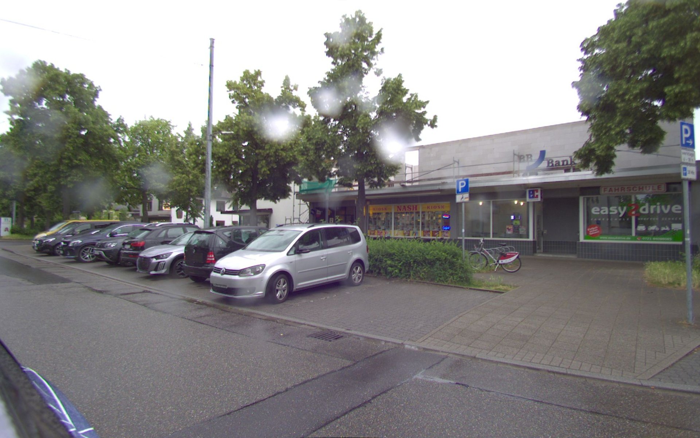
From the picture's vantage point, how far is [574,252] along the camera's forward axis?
1853 centimetres

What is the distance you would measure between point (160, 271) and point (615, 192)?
60.8ft

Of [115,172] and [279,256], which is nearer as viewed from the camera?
[279,256]

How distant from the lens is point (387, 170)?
15976 millimetres

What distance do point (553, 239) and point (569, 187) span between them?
3042 millimetres

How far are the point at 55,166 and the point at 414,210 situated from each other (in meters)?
25.6

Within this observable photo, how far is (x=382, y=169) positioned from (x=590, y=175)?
29.2ft

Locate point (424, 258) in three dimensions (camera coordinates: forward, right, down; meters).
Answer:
(10.43, 2.28, 1.13)

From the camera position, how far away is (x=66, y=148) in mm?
25413

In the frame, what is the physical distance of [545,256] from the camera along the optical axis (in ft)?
59.1

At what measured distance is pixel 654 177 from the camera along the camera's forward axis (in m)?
14.7

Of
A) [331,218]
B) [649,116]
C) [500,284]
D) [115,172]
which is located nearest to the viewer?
[500,284]

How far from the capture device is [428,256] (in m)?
10.3

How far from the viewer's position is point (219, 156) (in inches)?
790

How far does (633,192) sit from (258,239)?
16.3 metres

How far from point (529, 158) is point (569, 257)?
4.98 m

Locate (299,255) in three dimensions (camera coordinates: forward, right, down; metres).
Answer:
(8.08, -1.00, 0.82)

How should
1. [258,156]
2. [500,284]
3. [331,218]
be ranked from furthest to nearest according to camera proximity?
[331,218], [258,156], [500,284]

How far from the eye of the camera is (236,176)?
20.7 meters

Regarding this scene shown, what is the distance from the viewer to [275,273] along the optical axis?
7.43 metres

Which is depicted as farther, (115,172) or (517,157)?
(115,172)

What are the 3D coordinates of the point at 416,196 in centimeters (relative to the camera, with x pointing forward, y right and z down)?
(2126, 418, -121)

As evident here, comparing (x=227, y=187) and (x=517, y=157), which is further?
(x=227, y=187)
